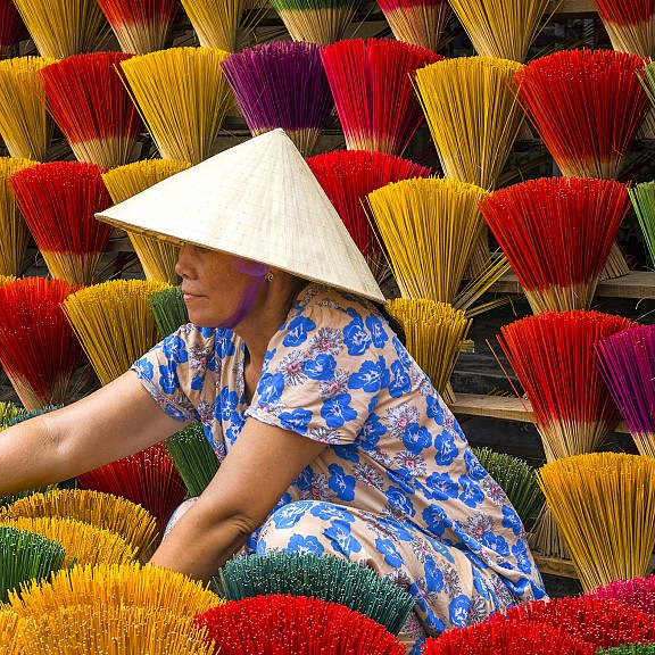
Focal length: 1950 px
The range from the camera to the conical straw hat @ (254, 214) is 2926 mm.
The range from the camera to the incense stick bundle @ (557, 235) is 3299 mm.
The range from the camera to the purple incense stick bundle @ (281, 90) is 3687 mm.
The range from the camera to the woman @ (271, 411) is 2830 mm.
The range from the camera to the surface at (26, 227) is 4079 mm.
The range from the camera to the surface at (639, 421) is 3203 mm.
